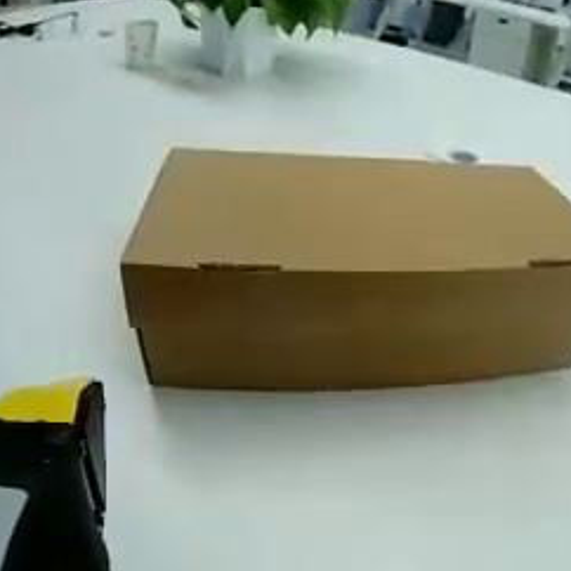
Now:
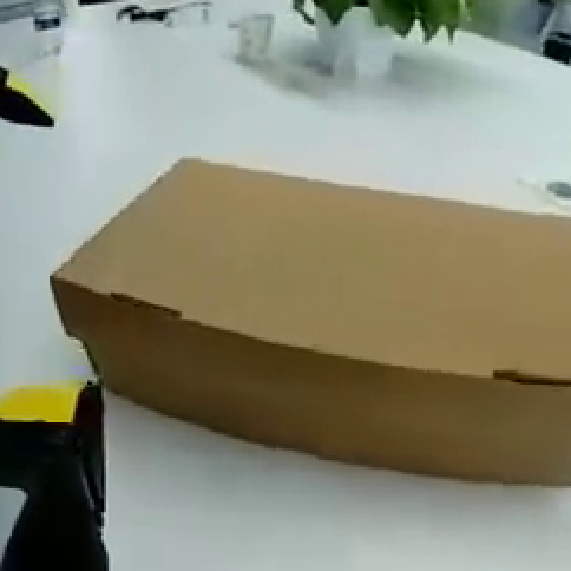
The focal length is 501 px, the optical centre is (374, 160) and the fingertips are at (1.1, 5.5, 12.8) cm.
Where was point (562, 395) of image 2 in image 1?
[569, 275]
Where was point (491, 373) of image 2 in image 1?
[526, 263]
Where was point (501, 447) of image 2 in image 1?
[520, 336]
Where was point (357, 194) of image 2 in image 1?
[341, 162]
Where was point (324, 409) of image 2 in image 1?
[386, 332]
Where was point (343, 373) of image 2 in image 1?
[406, 289]
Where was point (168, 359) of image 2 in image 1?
[244, 322]
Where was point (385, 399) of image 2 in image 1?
[435, 308]
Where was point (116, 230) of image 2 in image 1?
[152, 215]
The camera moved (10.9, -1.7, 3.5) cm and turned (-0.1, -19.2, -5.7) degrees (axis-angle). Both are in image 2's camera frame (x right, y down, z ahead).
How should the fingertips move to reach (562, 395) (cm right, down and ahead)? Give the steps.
In image 1: (569, 275)
Lens distortion: large, but it has little effect on this depth
With the camera's turn undone = (569, 275) rotated by (0.1, 19.2, 5.7) degrees = (784, 332)
Disparity in x = 784 - 562 = 222 px
Pixels from centre = 784 - 374 = 410 px
Depth = (focal length × move right - pixels from centre × move ahead) / disparity = (501 × 10.9 - 410 × 3.5) / 222 = (5460.9 - 1435) / 222 = 4025.9 / 222 = 18.1 cm
Right of the camera ≈ 7.8 cm
Down from the camera ≈ 9.7 cm
From the fingertips = (right, down, depth) - fingertips = (7.8, 9.7, 18.1) - (1.1, 5.5, 12.8) = (6.7, 4.2, 5.3) cm
Between the fingers? no
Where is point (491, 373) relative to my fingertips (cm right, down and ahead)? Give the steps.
In image 1: (526, 263)
Lens distortion: large, but it has little effect on this depth
With the camera's turn undone = (526, 263) rotated by (0.1, 19.2, 5.7) degrees = (724, 307)
Disparity in x = 724 - 491 = 233 px
Pixels from centre = 724 - 374 = 350 px
Depth = (focal length × move right - pixels from centre × move ahead) / disparity = (501 × 10.9 - 350 × 3.5) / 233 = (5460.9 - 1225) / 233 = 4235.9 / 233 = 18.2 cm
Right of the camera ≈ 4.7 cm
Down from the camera ≈ 8.5 cm
From the fingertips = (right, down, depth) - fingertips = (4.7, 8.5, 18.2) - (1.1, 5.5, 12.8) = (3.6, 3.0, 5.4) cm
Between the fingers? no
